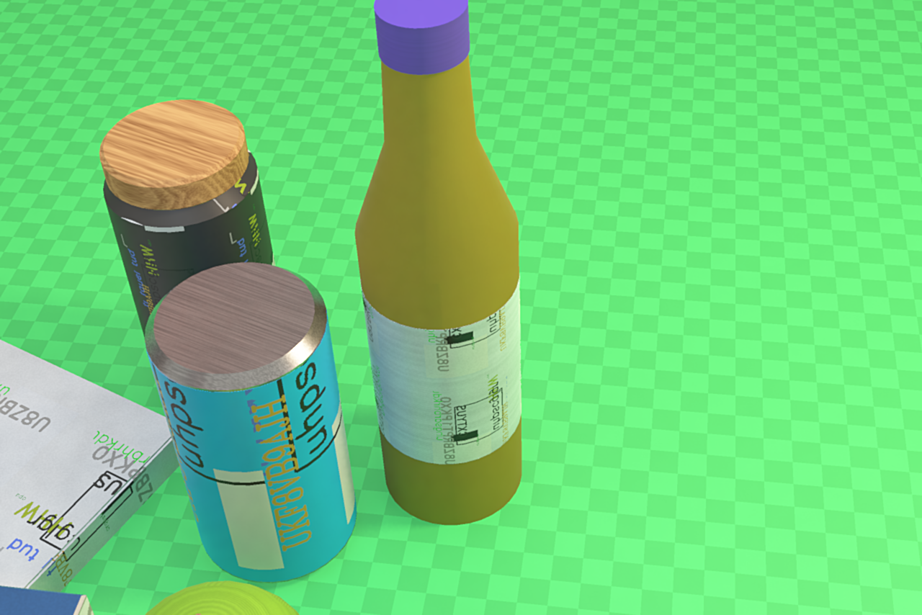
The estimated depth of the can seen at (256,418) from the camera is 0.471 m.
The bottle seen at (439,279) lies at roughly 0.464 m from the camera.
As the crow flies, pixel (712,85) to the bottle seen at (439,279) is 0.377 m.
